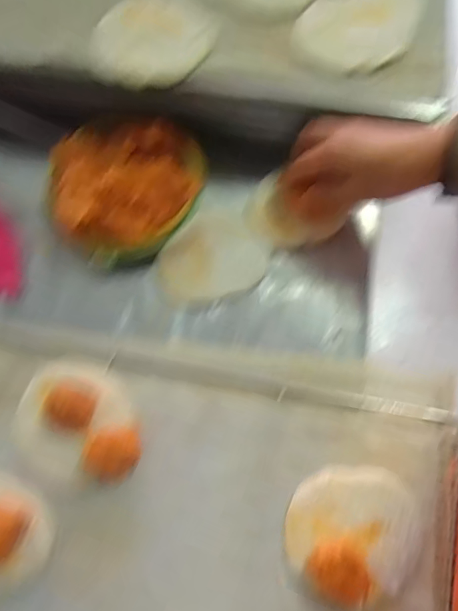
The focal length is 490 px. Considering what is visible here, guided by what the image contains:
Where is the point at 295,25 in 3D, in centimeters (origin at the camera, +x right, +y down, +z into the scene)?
(5.8, -24.2, 43.2)

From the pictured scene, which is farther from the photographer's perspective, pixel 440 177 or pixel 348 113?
pixel 348 113

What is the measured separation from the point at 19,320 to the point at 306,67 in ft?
1.08

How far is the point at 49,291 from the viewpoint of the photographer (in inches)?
18.18

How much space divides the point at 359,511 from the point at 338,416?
74 millimetres

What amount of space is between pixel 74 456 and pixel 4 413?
0.07 m

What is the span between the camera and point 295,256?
45.2 cm

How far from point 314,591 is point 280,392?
147 millimetres

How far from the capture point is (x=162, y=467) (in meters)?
0.38

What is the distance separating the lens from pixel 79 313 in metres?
0.46

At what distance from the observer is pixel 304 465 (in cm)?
38.0

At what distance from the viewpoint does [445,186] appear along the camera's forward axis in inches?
14.07

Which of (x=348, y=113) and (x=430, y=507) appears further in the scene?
(x=348, y=113)

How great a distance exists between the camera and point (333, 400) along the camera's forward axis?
402mm

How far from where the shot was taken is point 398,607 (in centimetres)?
34.5

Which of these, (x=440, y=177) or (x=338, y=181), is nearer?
(x=440, y=177)

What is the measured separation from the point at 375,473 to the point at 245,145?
0.32 m

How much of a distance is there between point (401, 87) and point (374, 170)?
0.09 m

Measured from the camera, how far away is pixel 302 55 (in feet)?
1.39

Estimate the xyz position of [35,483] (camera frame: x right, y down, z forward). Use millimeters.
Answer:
(-149, 138, 380)

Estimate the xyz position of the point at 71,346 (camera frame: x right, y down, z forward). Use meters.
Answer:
(-0.135, 0.035, 0.424)
